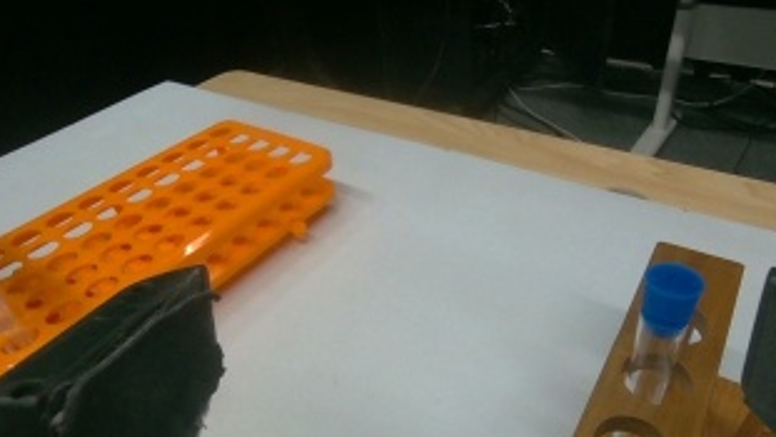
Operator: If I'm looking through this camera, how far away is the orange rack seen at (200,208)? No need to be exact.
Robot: 35 cm
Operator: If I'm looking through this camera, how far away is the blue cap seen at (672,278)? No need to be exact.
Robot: 16 cm
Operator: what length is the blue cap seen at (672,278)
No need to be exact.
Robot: 2 cm
